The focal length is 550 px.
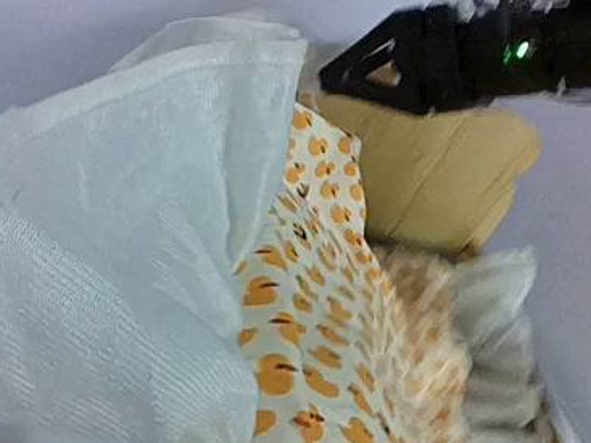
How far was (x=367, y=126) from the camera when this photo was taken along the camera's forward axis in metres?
0.500

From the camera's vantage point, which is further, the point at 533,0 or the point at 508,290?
the point at 508,290

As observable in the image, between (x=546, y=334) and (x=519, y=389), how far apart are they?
24.3cm

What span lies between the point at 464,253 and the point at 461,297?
0.336ft

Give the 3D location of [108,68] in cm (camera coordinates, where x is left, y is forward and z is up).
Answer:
(20.7, 57.7, 17.3)

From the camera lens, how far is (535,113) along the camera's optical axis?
68.2 centimetres

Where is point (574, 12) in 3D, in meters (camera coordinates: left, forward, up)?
(-0.159, 0.276, 0.124)

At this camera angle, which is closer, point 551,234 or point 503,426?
point 503,426

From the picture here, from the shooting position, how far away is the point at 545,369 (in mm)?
664

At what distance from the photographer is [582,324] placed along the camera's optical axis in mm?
624

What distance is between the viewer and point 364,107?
1.592 ft

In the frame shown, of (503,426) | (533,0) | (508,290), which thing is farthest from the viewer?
(508,290)

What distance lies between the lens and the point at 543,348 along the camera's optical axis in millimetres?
670

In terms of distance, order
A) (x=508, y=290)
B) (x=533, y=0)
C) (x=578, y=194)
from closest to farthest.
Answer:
(x=533, y=0) → (x=508, y=290) → (x=578, y=194)

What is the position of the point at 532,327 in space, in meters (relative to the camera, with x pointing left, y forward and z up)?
(-0.319, 0.686, -0.139)

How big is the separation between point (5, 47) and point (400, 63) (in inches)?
16.07

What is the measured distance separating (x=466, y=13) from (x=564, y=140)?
414 mm

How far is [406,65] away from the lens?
32.1cm

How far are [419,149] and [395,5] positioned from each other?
27.5 cm

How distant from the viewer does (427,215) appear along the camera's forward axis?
58.5 cm

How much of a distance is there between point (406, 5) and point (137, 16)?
35.7cm

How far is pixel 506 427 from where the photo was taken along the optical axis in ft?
1.429

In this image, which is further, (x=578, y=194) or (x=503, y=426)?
(x=578, y=194)
